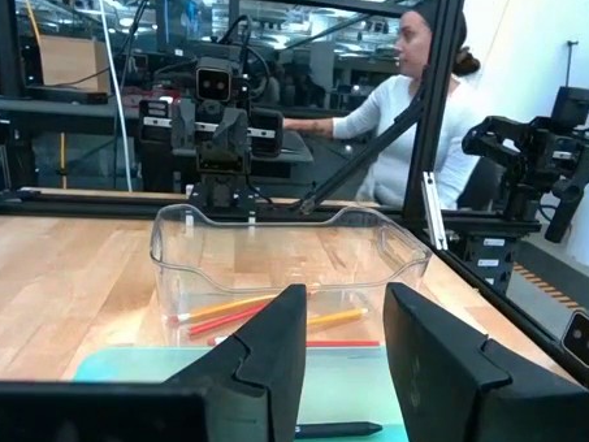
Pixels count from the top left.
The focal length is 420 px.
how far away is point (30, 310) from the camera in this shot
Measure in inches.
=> about 17.0 in
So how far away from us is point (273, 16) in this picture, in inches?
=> about 116.8 in
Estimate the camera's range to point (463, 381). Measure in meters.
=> about 0.061 m
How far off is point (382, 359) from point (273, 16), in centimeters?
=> about 301.8 cm
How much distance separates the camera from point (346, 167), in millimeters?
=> about 744 mm
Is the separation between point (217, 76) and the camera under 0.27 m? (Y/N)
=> N
